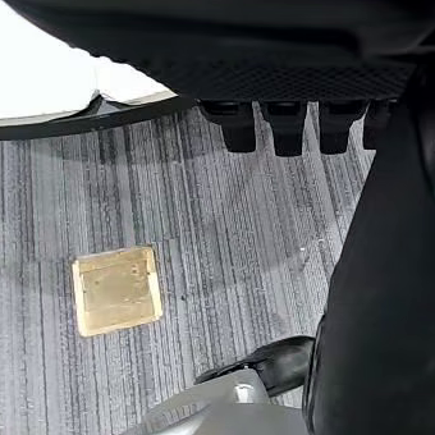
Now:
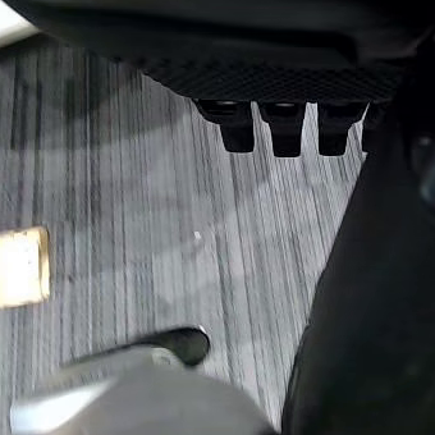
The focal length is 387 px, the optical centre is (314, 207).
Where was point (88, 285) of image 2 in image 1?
[201, 304]
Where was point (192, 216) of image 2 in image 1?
[294, 229]
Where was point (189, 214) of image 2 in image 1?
[292, 227]
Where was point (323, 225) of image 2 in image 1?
hidden
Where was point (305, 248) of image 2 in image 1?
hidden
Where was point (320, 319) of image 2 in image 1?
on the gripper
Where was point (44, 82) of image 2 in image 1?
hidden
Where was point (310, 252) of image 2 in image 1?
hidden
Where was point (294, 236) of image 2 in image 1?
hidden
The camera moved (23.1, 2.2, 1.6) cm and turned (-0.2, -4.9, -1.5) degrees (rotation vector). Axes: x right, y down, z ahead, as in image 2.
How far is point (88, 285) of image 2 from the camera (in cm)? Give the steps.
Same point in image 1: (201, 304)
Lens distortion: small
Corrected for the turn = (201, 304) rotated by (0.2, 4.9, 1.5) degrees = (234, 298)
Disparity in x = 234 - 88 = 146 px
Pixels from centre = 234 - 314 = -80 px
Depth = (focal length · move right - pixels from centre · move ahead) / disparity = (387 · 23.1 - (-80) · 1.6) / 146 = (8939.7 - (-128)) / 146 = 9067.7 / 146 = 62.1 cm
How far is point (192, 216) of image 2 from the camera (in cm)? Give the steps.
Same point in image 1: (294, 229)
Lens distortion: small
Corrected for the turn = (294, 229) rotated by (0.2, 4.9, 1.5) degrees = (327, 228)
Disparity in x = 327 - 192 = 135 px
Pixels from centre = 327 - 314 = 13 px
Depth = (focal length · move right - pixels from centre · move ahead) / disparity = (387 · 23.1 - 13 · 1.6) / 135 = (8939.7 - 20.8) / 135 = 8918.9 / 135 = 66.1 cm
